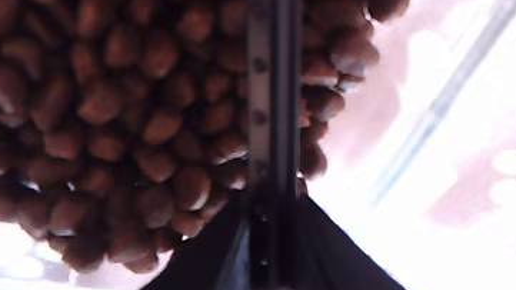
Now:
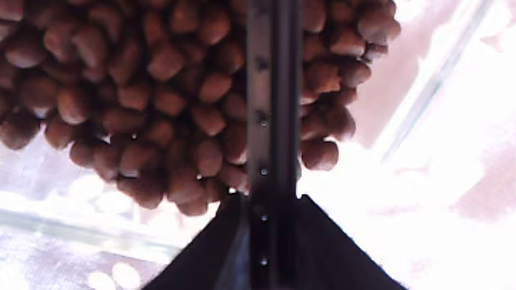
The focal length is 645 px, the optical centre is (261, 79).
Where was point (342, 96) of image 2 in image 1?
[312, 131]
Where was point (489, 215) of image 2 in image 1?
[461, 220]
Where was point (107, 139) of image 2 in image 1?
[36, 187]
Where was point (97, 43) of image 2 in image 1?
[13, 84]
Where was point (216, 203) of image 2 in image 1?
[168, 254]
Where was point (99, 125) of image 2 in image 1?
[23, 173]
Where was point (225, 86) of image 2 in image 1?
[174, 125]
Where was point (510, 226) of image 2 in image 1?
[483, 230]
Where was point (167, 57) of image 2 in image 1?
[103, 99]
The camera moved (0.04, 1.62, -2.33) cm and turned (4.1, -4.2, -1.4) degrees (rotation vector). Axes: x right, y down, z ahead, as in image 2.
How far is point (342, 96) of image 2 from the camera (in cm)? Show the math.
Same point in image 1: (312, 131)
Lens distortion: small
Corrected for the turn = (312, 131) rotated by (-4.1, 4.2, 1.4) degrees = (359, 180)
Disparity in y = 180 − 96 = 84 px
Pixels from centre = 180 − 79 = 101 px
Depth = (focal length × move down − pixels from centre × move ahead) / disparity = (645 × 1.62 − 101 × (-2.33)) / 84 = (1044.9 − (-235.33)) / 84 = 1280.23 / 84 = 15.2 cm
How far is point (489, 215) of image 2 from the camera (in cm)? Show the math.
Same point in image 1: (461, 220)
Lens distortion: small
Corrected for the turn = (461, 220) rotated by (-4.1, 4.2, 1.4) degrees = (514, 279)
Disparity in y = 279 − 215 = 64 px
Pixels from centre = 279 − 79 = 200 px
Depth = (focal length × move down − pixels from centre × move ahead) / disparity = (645 × 1.62 − 200 × (-2.33)) / 64 = (1044.9 − (-466)) / 64 = 1510.9 / 64 = 23.6 cm
